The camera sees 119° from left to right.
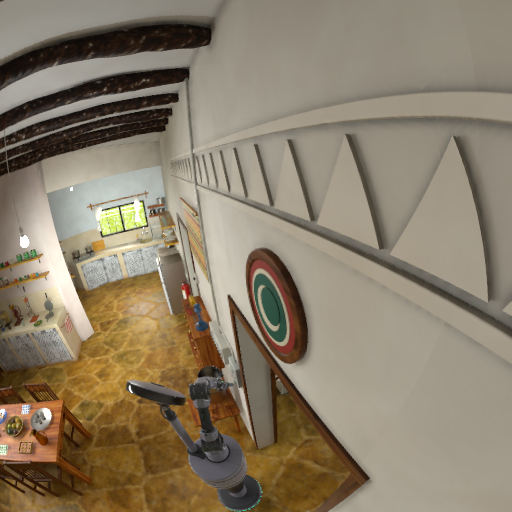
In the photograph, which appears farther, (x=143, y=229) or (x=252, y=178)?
(x=143, y=229)

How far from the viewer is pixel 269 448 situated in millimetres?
2220

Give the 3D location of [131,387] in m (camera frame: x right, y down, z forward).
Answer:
(-0.494, 0.522, 0.797)

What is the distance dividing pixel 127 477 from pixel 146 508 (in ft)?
1.531

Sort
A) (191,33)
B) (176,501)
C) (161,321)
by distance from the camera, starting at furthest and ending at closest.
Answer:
(161,321), (176,501), (191,33)

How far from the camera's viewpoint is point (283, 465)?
1.999m

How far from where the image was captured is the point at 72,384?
292.4 centimetres

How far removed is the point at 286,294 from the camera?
25.41 inches

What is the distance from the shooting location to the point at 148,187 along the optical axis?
6.456m

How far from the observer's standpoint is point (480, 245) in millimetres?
187

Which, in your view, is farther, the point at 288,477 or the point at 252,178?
the point at 288,477

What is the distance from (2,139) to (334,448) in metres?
2.926

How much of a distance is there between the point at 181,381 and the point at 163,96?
140.63 inches

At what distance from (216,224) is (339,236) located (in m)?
0.965

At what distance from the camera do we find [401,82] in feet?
0.732

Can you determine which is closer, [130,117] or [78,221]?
[130,117]

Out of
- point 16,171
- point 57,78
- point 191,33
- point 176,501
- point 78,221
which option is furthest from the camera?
point 78,221

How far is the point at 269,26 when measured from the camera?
0.416 metres

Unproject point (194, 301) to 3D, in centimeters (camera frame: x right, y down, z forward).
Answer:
(-70.5, 52.1, 273.5)

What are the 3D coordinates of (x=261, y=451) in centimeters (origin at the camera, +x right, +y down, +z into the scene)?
(6.3, 222.2, 219.0)

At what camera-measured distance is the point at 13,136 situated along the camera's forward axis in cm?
116.8

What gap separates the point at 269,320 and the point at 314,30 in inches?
31.59

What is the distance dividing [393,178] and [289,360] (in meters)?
0.622
